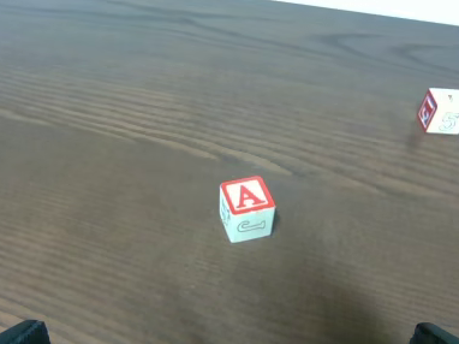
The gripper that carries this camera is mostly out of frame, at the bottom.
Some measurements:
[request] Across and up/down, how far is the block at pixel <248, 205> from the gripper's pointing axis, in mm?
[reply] Shift 15 mm to the right and 39 mm down.
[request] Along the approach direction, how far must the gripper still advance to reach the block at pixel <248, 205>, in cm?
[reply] Around 15.6 cm to go.
